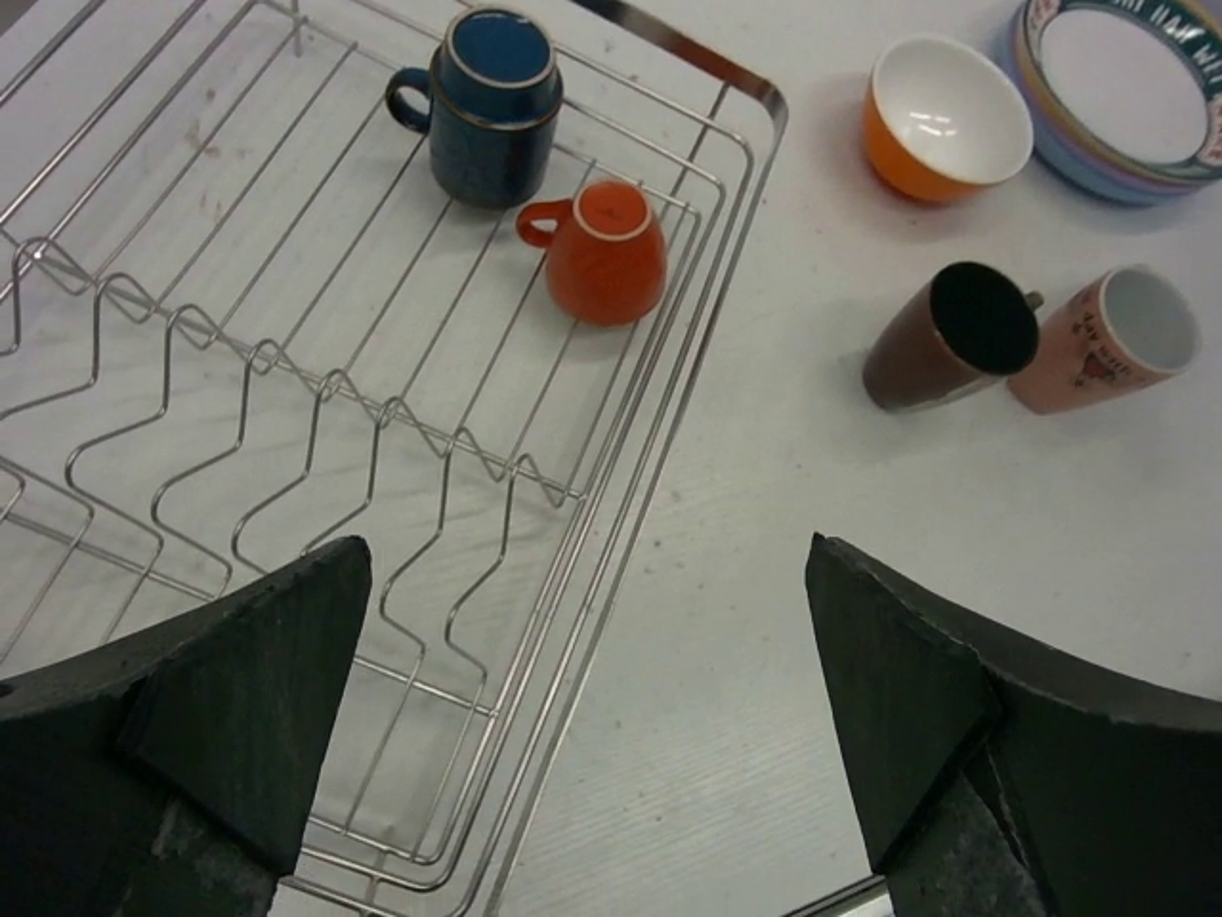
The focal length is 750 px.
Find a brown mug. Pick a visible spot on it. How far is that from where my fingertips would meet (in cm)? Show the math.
Where the fingertips would meet: pixel (581, 587), depth ~ 14.8 cm
Brown mug: pixel (965, 333), depth ~ 42.6 cm
Ahead = object depth - fingertip depth = 42.6 - 14.8 = 27.8 cm
Right of the fingertips ~ 20.5 cm
Down from the fingertips ~ -10.0 cm
Total distance = sqrt(ahead**2 + right**2 + down**2) = sqrt(27.8**2 + 20.5**2 + (-10.0)**2) = 36.0 cm
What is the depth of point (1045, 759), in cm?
6.8
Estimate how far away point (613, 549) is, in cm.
38.6
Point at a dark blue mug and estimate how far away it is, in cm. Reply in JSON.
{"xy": [489, 85], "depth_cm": 33.0}
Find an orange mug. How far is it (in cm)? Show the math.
Pixel: (604, 247)
Edge pixels: (577, 193), (620, 324)
Apparent span = sqrt((620 - 577)**2 + (324 - 193)**2) = 138 px
True span ~ 6.9 cm
Depth = focal length * true span / apparent span = 750 * 6.9 / 138 = 37.5 cm
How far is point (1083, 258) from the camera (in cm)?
53.7
